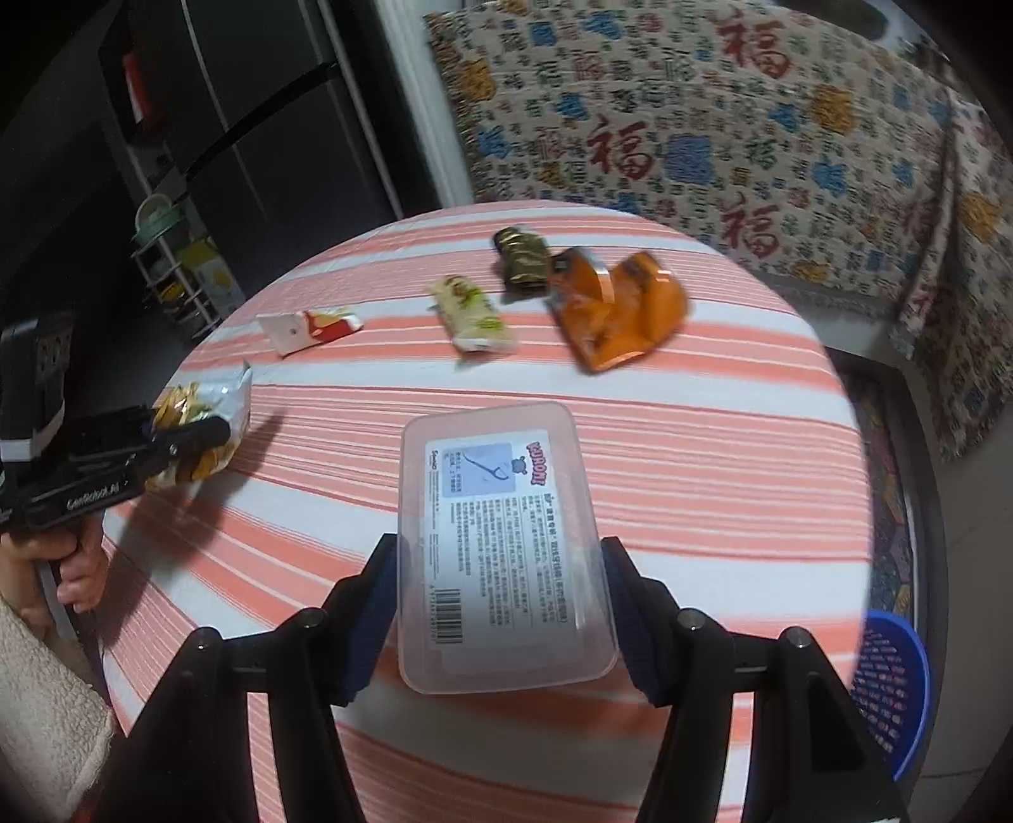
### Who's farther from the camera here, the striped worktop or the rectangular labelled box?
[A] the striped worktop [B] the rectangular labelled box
A

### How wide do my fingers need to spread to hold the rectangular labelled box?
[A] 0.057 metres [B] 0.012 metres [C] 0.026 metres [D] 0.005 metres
A

